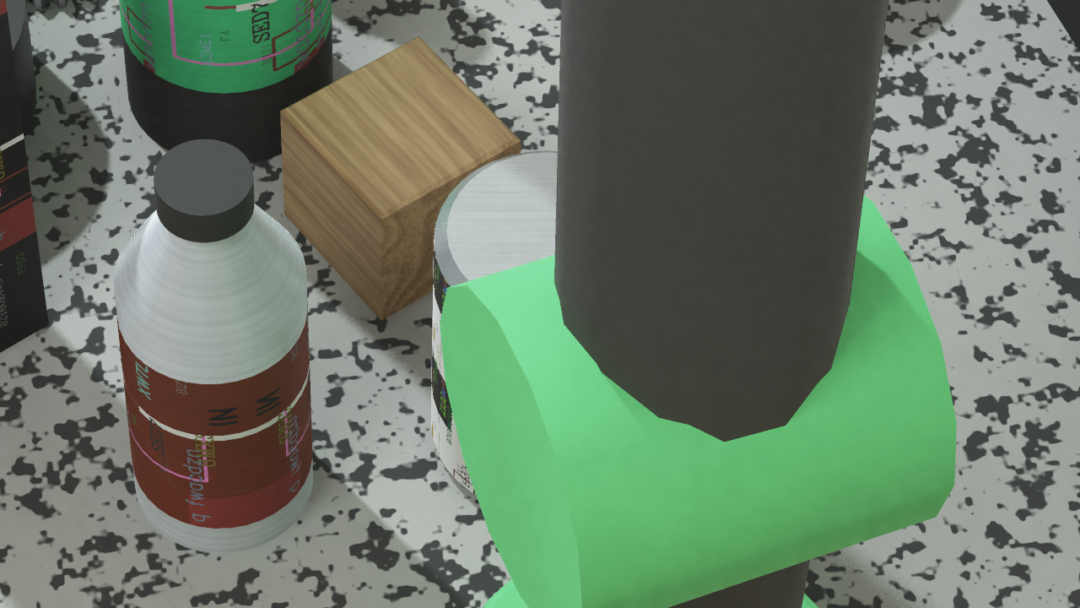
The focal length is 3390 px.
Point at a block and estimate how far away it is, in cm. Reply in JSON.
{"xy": [385, 168], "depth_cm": 115.9}
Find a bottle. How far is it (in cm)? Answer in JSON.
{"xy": [215, 356], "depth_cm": 104.6}
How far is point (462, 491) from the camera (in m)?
1.151
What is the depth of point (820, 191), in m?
0.823
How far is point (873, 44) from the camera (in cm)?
80.3
